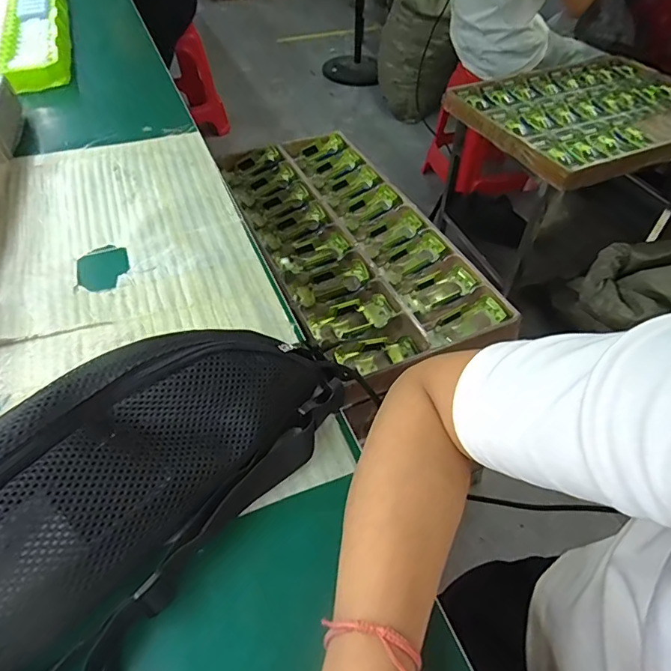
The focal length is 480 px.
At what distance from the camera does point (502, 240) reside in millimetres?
1408

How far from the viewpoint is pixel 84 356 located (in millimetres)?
406

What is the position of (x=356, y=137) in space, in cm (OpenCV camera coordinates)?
(9.6, -88.9, 212.8)

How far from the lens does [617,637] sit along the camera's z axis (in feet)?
1.14

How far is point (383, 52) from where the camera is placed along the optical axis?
2141mm

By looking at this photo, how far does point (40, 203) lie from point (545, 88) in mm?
1242

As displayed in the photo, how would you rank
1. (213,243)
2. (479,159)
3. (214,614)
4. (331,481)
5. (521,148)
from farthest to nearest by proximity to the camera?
(479,159), (521,148), (213,243), (331,481), (214,614)

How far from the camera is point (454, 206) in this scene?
1.45 meters

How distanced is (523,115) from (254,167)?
66.8cm

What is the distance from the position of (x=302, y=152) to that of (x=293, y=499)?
88.6 centimetres

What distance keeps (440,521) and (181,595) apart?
15.7 cm

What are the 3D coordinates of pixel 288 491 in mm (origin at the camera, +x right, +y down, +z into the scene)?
(-32, 107, 333)

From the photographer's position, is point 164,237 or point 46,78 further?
point 46,78

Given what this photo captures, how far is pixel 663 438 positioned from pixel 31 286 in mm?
499

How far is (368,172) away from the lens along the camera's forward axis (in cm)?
95.4

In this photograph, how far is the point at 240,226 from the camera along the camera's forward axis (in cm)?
52.5

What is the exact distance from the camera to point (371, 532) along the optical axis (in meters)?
0.27

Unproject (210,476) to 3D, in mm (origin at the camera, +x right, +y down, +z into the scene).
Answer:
(-79, 89, 308)

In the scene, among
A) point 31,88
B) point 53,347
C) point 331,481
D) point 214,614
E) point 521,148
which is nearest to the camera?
point 214,614

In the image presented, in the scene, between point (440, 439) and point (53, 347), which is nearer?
point (440, 439)

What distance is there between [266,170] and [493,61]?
2.984 feet

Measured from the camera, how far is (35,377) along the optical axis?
0.39 metres

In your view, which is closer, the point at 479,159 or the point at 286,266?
the point at 286,266
